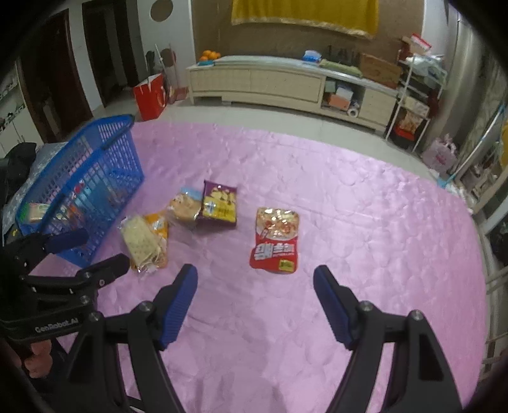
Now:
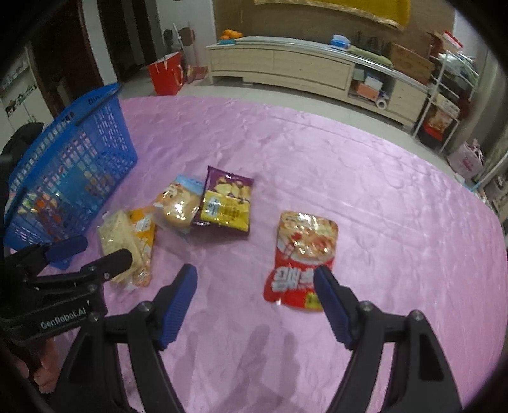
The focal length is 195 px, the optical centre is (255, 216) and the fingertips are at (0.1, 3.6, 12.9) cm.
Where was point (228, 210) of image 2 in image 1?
[221, 209]
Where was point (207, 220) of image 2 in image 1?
[207, 216]
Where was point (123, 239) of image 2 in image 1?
[144, 235]
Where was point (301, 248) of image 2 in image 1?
[273, 231]
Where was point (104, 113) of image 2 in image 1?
[122, 140]
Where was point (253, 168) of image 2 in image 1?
[236, 179]
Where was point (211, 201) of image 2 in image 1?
[209, 204]
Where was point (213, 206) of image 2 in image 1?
[211, 207]
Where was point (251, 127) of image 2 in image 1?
[233, 149]
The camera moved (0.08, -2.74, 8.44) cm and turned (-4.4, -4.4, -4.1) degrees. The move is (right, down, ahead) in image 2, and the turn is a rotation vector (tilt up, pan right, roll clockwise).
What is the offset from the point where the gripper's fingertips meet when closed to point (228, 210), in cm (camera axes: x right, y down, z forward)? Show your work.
Same point in image 1: (221, 209)
Lens distortion: small
Corrected for the turn = (221, 209) rotated by (4.4, 4.4, 4.1) degrees = (237, 192)
Parallax in y = 192 - 210 = -18 px
Pixels from centre = 192 - 216 = -24 px
Depth = (focal length × move down - pixels from centre × move ahead) / parallax = (195 × (-2.74) - (-24) × 8.44) / (-18) = (-534.3 - (-202.56)) / (-18) = -331.74 / (-18) = 18.4 cm
Right of the camera = (x - centre x) × depth / focal length = (228 - 255) × 18.4 / 195 = -2.5 cm
Down from the camera = (y - centre y) × depth / focal length = (210 - 216) × 18.4 / 195 = -0.6 cm
From the fingertips = (right, down, depth) - fingertips = (-2.5, -0.6, 18.4) - (0.1, 3.6, 12.9) = (-2.6, -4.2, 5.5) cm
Between the fingers? no
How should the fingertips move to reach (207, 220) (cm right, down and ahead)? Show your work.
Same point in image 1: (207, 216)
Lens distortion: small
Corrected for the turn = (207, 216) rotated by (4.4, 4.4, 4.1) degrees = (223, 198)
Parallax in y = 198 - 220 = -22 px
Pixels from centre = 198 - 216 = -18 px
Depth = (focal length × move down - pixels from centre × move ahead) / parallax = (195 × (-2.74) - (-18) × 8.44) / (-22) = (-534.3 - (-151.92)) / (-22) = -382.38 / (-22) = 17.4 cm
Right of the camera = (x - centre x) × depth / focal length = (207 - 255) × 17.4 / 195 = -4.3 cm
Down from the camera = (y - centre y) × depth / focal length = (220 - 216) × 17.4 / 195 = 0.4 cm
From the fingertips = (right, down, depth) - fingertips = (-4.3, 0.4, 17.4) - (0.1, 3.6, 12.9) = (-4.4, -3.2, 4.5) cm
Between the fingers? no
